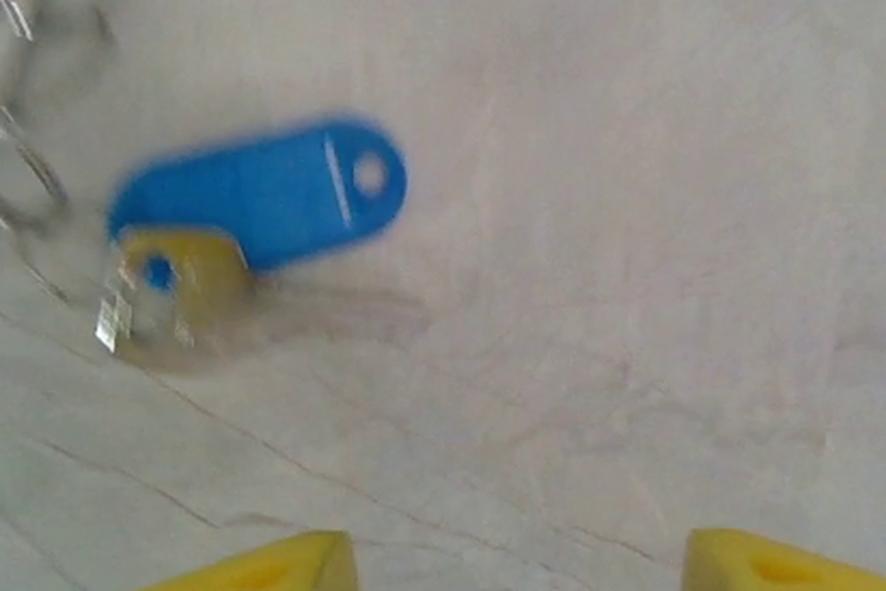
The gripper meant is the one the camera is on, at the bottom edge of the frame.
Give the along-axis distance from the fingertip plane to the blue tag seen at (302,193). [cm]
6.6
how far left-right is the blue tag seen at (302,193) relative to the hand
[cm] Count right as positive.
-3.6
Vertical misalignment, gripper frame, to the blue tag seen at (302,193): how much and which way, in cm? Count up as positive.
1.8
